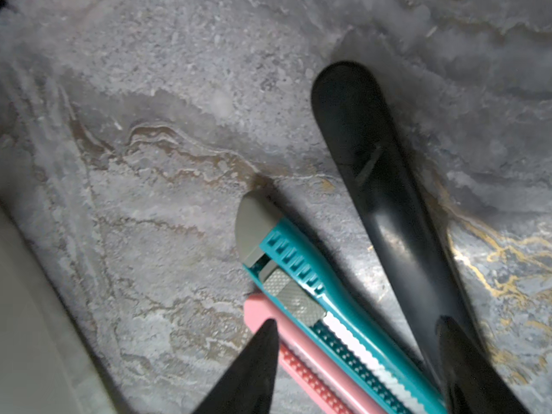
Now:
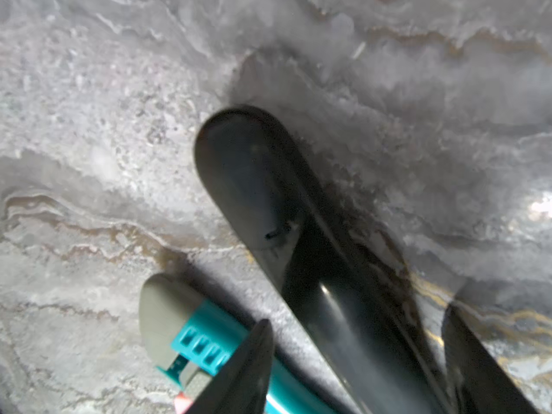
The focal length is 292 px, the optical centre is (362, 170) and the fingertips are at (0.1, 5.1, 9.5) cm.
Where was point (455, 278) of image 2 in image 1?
[483, 208]
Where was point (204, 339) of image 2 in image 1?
[285, 242]
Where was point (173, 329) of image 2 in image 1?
[263, 232]
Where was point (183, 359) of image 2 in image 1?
[266, 258]
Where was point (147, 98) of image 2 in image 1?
[267, 56]
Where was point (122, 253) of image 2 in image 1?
[220, 178]
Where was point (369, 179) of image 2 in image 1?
[427, 126]
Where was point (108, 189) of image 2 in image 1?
[220, 124]
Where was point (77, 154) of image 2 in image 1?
[201, 95]
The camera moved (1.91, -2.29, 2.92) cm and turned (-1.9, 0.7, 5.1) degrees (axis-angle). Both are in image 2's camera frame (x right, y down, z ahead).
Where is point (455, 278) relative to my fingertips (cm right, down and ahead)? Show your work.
In image 1: (483, 208)
Lens distortion: small
Corrected for the turn = (483, 208) rotated by (1.9, -0.7, -5.1) degrees = (481, 187)
Disparity in y = 187 - 278 = -91 px
Pixels from centre = 187 - 170 = 17 px
Depth = (focal length * move down - pixels from centre * move ahead) / disparity = (292 * (-2.29) - 17 * 2.92) / (-91) = (-668.68 - 49.64) / (-91) = -718.32 / (-91) = 7.9 cm
Right of the camera: about 2.5 cm
Down from the camera: about 2.7 cm
Offset = (right, down, depth) - fingertips = (2.5, 2.7, 7.9) - (0.1, 5.1, 9.5) = (2.4, -2.4, -1.6) cm
Between the fingers? no
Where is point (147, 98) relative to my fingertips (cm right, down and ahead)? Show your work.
In image 1: (267, 56)
Lens distortion: small
Corrected for the turn = (267, 56) rotated by (1.9, -0.7, -5.1) degrees = (251, 53)
Disparity in x = 251 - 147 = 104 px
Pixels from centre = 251 - 362 = -111 px
Depth = (focal length * move right - pixels from centre * move ahead) / disparity = (292 * 1.91 - (-111) * 2.92) / 104 = (557.72 - (-324.12)) / 104 = 881.84 / 104 = 8.5 cm
Right of the camera: about -6.2 cm
Down from the camera: about -1.9 cm
Offset = (right, down, depth) - fingertips = (-6.2, -1.9, 8.5) - (0.1, 5.1, 9.5) = (-6.3, -7.0, -1.0) cm
Between the fingers? no
